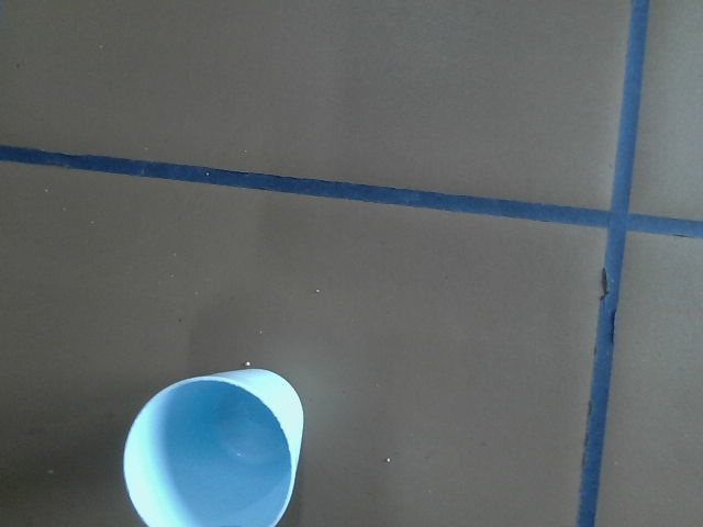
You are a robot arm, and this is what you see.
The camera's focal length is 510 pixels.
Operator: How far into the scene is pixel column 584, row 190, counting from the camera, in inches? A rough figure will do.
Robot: Depth: 12 inches.
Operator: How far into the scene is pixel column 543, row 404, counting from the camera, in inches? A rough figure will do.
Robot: Depth: 12 inches.
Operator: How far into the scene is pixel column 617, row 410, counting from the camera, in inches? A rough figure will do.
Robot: Depth: 11 inches.
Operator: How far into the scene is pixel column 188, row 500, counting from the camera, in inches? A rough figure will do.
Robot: Depth: 10 inches.
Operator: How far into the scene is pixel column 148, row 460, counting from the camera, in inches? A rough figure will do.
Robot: Depth: 9 inches.
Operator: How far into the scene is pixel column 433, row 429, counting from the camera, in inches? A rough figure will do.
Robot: Depth: 12 inches.
